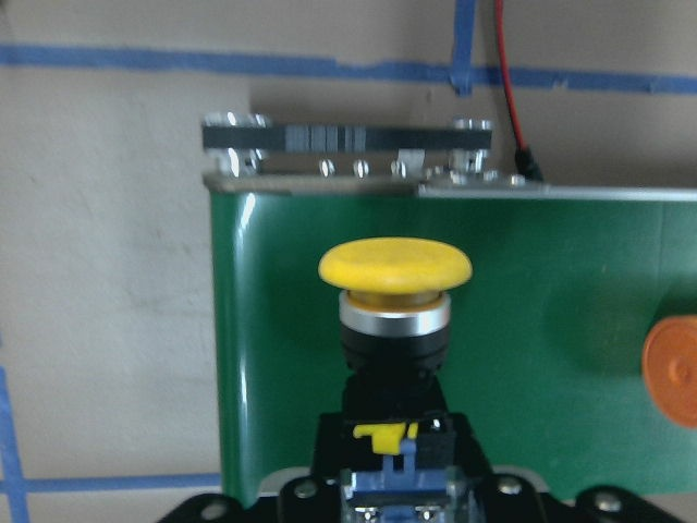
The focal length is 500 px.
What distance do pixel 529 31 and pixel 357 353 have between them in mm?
193

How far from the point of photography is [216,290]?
7.80 inches

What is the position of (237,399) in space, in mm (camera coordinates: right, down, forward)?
(-46, 56, 207)

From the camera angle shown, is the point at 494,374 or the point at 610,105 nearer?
the point at 494,374

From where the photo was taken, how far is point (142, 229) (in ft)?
0.823

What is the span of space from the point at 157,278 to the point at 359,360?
16.2 cm

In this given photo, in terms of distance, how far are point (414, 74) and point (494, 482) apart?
0.631ft

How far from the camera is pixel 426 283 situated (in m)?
0.131

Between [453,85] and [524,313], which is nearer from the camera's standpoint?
[524,313]

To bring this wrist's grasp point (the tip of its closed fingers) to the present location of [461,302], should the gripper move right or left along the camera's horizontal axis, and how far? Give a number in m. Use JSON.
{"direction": "right", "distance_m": 0.032}

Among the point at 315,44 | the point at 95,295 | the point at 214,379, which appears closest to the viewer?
the point at 315,44

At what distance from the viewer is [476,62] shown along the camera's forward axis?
0.246 m

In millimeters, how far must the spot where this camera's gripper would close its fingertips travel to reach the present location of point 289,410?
62

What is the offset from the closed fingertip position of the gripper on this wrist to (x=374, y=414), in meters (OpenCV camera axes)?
(-0.007, -0.018, -0.028)

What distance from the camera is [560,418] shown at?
223 millimetres

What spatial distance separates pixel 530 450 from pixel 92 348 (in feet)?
0.734

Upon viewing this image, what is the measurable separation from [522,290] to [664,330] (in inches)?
2.62

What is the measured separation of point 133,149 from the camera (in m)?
0.238

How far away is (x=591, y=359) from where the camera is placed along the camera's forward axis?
217 millimetres

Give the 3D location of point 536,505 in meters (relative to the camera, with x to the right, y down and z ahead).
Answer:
(0.039, 0.051, 0.107)

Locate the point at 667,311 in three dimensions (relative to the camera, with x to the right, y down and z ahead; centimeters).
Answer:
(13.4, 2.0, 21.4)

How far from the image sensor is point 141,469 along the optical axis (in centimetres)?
28.9

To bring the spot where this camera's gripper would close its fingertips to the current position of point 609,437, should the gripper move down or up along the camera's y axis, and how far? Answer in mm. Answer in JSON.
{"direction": "down", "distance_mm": 21}

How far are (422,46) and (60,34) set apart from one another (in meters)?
0.164

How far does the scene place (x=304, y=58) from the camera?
0.777 feet

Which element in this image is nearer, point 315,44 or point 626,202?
point 626,202

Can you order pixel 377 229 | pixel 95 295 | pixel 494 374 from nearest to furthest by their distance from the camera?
pixel 377 229, pixel 494 374, pixel 95 295
